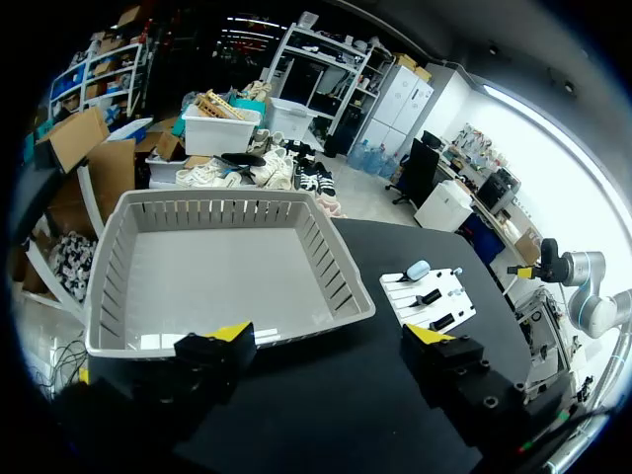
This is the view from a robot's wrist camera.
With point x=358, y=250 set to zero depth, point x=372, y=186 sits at 2.352 m.
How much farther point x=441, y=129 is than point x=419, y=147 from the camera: 0.890 m.
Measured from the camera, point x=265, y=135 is 1.010 m away.
